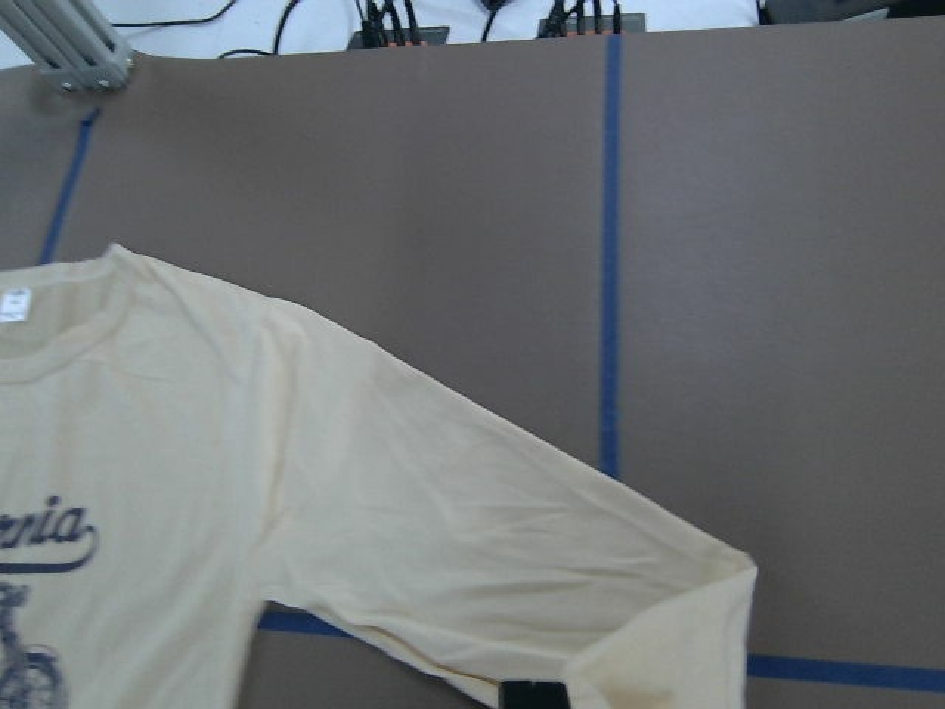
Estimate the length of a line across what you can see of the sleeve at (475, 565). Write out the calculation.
True size ≈ 13.5 cm
Opposite edges: (421, 669), (541, 440)
Apparent size = √((541 - 421)² + (669 - 440)²) = 259 px
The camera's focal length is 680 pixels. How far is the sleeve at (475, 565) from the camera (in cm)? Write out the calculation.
Distance from the camera = focal length × true size / apparent size = 680 × 13.5 / 259 = 35.4 cm
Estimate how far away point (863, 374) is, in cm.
37.0
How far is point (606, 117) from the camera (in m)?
0.458
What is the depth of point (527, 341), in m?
0.408
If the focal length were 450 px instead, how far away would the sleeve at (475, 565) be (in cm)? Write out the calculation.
Distance from the camera = focal length × true size / apparent size = 450 × 13.5 / 259 = 23.5 cm
